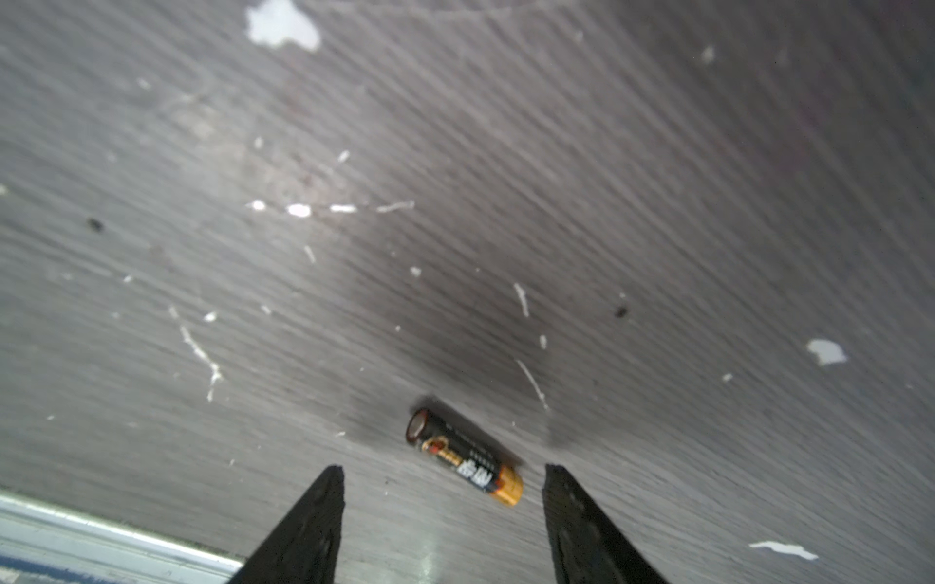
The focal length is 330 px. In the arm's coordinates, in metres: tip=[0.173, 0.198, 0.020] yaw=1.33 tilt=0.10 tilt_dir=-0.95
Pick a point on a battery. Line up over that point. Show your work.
Battery: pixel (433, 434)
Going straight down, the gripper lands at: (443, 473)
Offset right in the image ≈ -0.002 m
Offset up in the image ≈ 0.014 m
Image right, in the arm's axes = (cos(yaw), sin(yaw)) = (cos(1.33), sin(1.33)) = (0.238, 0.971)
Image up, in the arm's axes = (-sin(yaw), cos(yaw)) = (-0.971, 0.238)
Move = offset right × image right + offset up × image up = -0.002 × (0.238, 0.971) + 0.014 × (-0.971, 0.238) = (-0.014, 0.001) m
New position = tip + move = (0.173, 0.198) + (-0.014, 0.001) = (0.159, 0.199) m
Length of the move = √((-0.014)² + 0.001²) = 0.014 m
Already lined up (within 0.02 m)? 0.014 < 0.02, so yes
